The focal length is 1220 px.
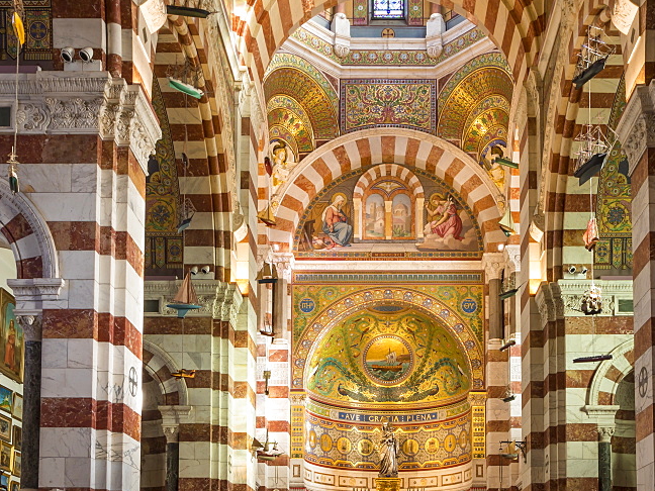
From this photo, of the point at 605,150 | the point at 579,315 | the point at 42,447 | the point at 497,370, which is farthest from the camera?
the point at 497,370

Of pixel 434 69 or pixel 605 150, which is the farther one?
pixel 434 69

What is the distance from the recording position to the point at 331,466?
33421mm

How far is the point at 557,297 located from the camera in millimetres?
18402

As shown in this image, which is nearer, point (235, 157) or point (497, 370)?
point (235, 157)

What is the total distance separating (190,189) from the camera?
19043 millimetres

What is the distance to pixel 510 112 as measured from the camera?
2672 cm

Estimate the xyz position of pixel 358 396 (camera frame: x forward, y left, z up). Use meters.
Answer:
(34.21, -0.86, -4.25)

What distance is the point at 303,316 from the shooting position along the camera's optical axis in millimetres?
31701

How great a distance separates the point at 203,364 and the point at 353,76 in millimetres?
13262

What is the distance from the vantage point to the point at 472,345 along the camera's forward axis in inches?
1219

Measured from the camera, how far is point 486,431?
29.4 m

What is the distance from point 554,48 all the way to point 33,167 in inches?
354

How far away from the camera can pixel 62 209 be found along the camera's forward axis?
12358 mm

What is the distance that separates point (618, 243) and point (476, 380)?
12.2 m

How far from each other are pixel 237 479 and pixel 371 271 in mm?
12993

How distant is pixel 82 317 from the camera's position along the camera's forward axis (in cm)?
1208

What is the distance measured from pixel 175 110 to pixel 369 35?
13.2 metres

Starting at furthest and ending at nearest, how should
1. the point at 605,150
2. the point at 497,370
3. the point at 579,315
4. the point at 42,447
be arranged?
the point at 497,370
the point at 579,315
the point at 605,150
the point at 42,447

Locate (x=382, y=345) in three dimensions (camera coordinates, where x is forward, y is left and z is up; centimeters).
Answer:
(3381, -153, -276)

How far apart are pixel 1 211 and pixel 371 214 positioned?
2040 cm

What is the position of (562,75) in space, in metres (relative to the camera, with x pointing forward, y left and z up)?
(17.82, -3.44, 2.50)

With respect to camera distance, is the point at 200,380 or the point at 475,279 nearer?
the point at 200,380
